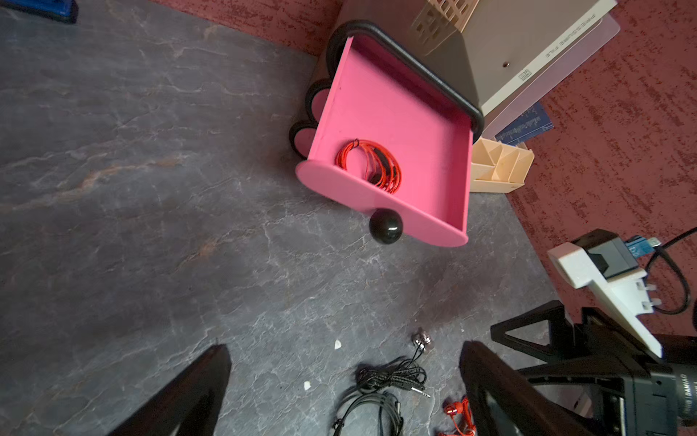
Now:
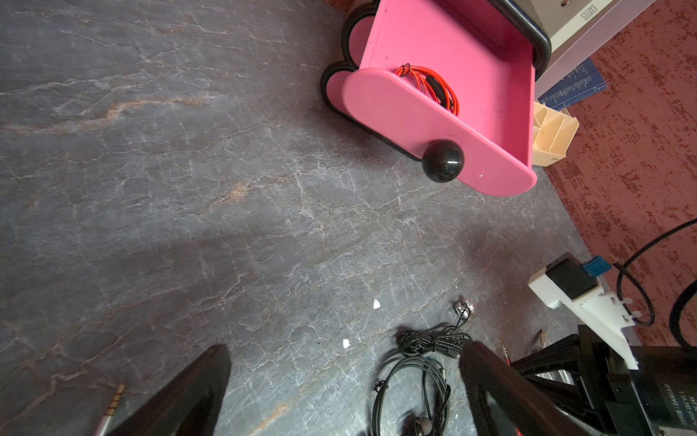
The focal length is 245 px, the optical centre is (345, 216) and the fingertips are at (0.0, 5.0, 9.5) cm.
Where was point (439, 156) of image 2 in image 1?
[382, 223]
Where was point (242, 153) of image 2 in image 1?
[213, 209]
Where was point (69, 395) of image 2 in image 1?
out of view
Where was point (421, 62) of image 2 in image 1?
[369, 135]
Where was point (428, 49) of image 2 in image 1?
[379, 119]
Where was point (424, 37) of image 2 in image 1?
[374, 108]
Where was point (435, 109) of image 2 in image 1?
[373, 190]
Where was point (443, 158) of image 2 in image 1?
[385, 225]
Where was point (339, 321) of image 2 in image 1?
[301, 365]
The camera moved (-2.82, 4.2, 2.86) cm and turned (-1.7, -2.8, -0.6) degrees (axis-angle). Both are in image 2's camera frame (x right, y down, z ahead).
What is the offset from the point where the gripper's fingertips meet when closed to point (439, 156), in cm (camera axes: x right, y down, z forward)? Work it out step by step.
Same point in image 1: (382, 223)
Lens distortion: small
Corrected for the turn = (382, 223) rotated by (1.7, 2.8, 0.6) degrees = (394, 216)
Parallax in y = 216 − 156 = 60 px
Pixels from centre = 216 − 216 = 0 px
Depth = (focal length × move down − pixels from centre × move ahead) ÷ parallax = (245 × 4.2 − 0 × 2.86) ÷ 60 = (1029 − 0) ÷ 60 = 1029 ÷ 60 = 17.1 cm
Right of the camera ≈ 6.6 cm
Down from the camera ≈ -3.9 cm
From the fingertips = (right, down, depth) − fingertips = (6.6, -3.9, 17.1) − (0.0, 5.0, 9.5) = (6.6, -8.9, 7.6) cm
If I closed now, would that point be between the fingertips? no
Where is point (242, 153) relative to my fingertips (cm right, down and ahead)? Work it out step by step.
Same point in image 1: (213, 209)
Lens distortion: small, but non-square pixels can throw off triangulation
Depth by eye ≈ 24.4 cm
Right of the camera ≈ -10.3 cm
Down from the camera ≈ -5.8 cm
From the fingertips = (right, down, depth) − fingertips = (-10.3, -5.8, 24.4) − (0.0, 5.0, 9.5) = (-10.3, -10.8, 14.9) cm
If I closed now, would that point be between the fingertips? no
